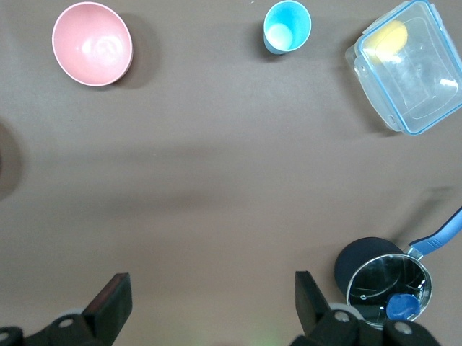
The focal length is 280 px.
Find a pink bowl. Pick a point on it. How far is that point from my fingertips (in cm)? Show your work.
Where the fingertips would meet: pixel (214, 275), depth ≈ 16.4 cm
Pink bowl: pixel (90, 39), depth ≈ 51.9 cm
Forward = object depth - fingertip depth = 51.9 - 16.4 = 35.5 cm
Right of the fingertips ≈ -25.6 cm
Down from the fingertips ≈ -31.3 cm
Straight-line distance = sqrt(forward^2 + right^2 + down^2) = sqrt(35.5^2 + (-25.6)^2 + (-31.3)^2) = 53.8 cm
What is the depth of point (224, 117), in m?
0.563
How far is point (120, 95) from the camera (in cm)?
55.2
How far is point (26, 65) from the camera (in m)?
0.539
